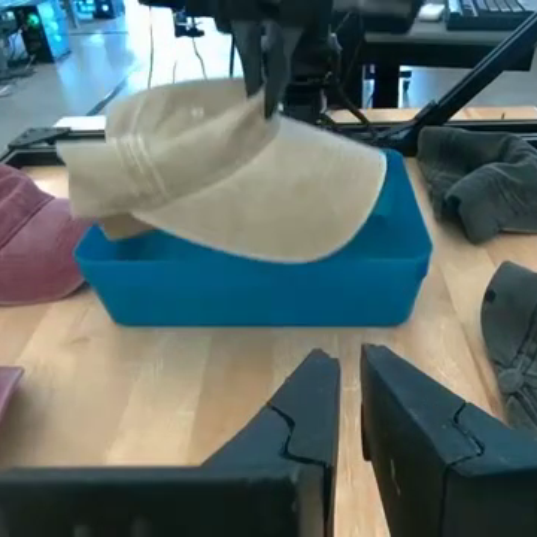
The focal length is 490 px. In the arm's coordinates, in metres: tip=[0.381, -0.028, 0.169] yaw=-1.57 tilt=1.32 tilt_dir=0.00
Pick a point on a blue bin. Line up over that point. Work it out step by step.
Blue bin: pixel (264, 284)
Spot straight below the gripper: below the image
Gap right in the image: about -0.036 m
Gap up in the image: about 0.192 m
Image right, in the arm's axes = (cos(yaw), sin(yaw)) = (cos(-1.57), sin(-1.57)) = (0.001, -1.000)
Image up, in the arm's axes = (-sin(yaw), cos(yaw)) = (1.000, 0.001)
Move = gap right * image right + gap up * image up = -0.036 * (0.001, -1.000) + 0.192 * (1.000, 0.001) = (0.192, 0.036) m
Target = tip + move = (0.381, -0.028) + (0.192, 0.036) = (0.573, 0.008) m
Length of the move = sqrt(0.192^2 + 0.036^2) = 0.195 m
Lined up to begin with (within 0.02 m)? 0.195 >= 0.02, so no
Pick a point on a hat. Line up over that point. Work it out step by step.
Hat: pixel (231, 182)
Spot straight below the gripper: below the image
Gap right in the image: about -0.050 m
Gap up in the image: about 0.179 m
Image right, in the arm's axes = (cos(yaw), sin(yaw)) = (cos(-1.57), sin(-1.57)) = (0.001, -1.000)
Image up, in the arm's axes = (-sin(yaw), cos(yaw)) = (1.000, 0.001)
Move = gap right * image right + gap up * image up = -0.050 * (0.001, -1.000) + 0.179 * (1.000, 0.001) = (0.179, 0.050) m
Target = tip + move = (0.381, -0.028) + (0.179, 0.050) = (0.560, 0.022) m
Length of the move = sqrt(0.179^2 + 0.050^2) = 0.186 m
Lined up to begin with (within 0.02 m)? 0.186 >= 0.02, so no
